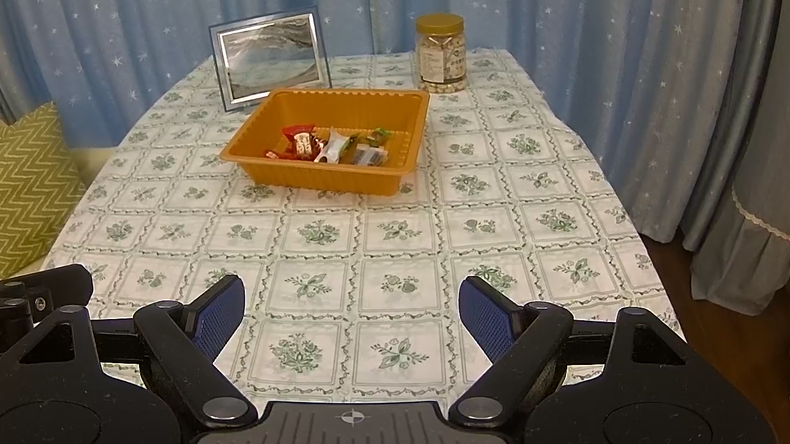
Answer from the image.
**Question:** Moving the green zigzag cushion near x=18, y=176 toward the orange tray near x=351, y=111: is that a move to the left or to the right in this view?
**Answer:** right

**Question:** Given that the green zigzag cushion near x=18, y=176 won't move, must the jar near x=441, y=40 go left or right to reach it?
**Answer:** left

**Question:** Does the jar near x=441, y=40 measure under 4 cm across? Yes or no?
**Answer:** no

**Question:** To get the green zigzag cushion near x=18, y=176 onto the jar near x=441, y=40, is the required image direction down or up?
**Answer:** up

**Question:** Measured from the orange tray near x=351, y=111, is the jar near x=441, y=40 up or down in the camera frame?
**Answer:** up

